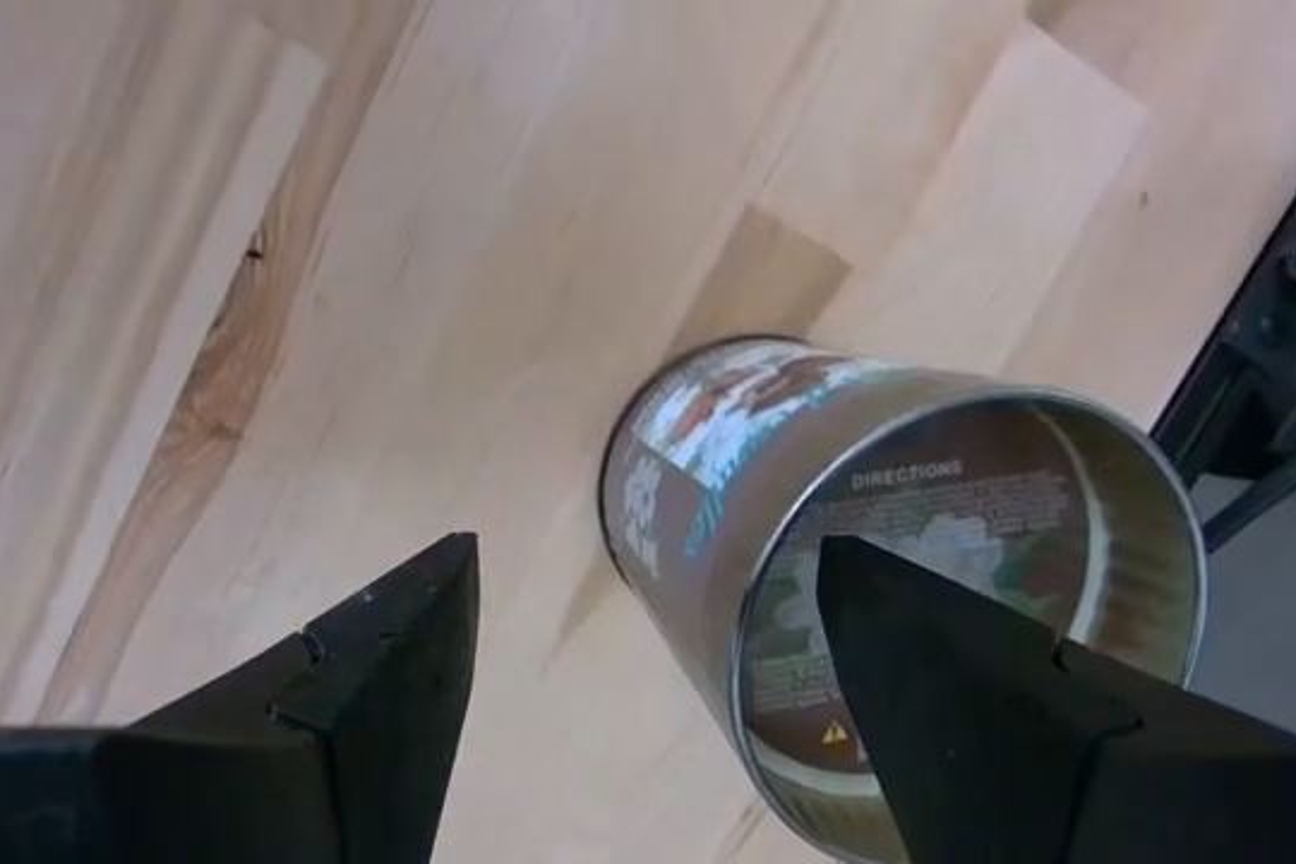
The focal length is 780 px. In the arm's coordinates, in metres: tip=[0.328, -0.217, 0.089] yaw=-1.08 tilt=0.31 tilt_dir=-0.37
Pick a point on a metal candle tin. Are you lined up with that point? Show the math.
Metal candle tin: pixel (788, 442)
Spot straight below the gripper: (540, 471)
Offset right in the picture ≈ 0.023 m
Offset up in the picture ≈ 0.017 m
Picture right, in the arm's axes = (cos(yaw), sin(yaw)) = (cos(-1.08), sin(-1.08)) = (0.471, -0.882)
Picture up, in the arm's axes = (-sin(yaw), cos(yaw)) = (0.882, 0.471)
Move = offset right * picture right + offset up * picture up = 0.023 * (0.471, -0.882) + 0.017 * (0.882, 0.471) = (0.026, -0.012) m
Target = tip + move = (0.328, -0.217) + (0.026, -0.012) = (0.354, -0.229) m
Distance to move = sqrt(0.026^2 + (-0.012)^2) = 0.029 m
Lined up (within 0.02 m)? 0.029 >= 0.02, so no
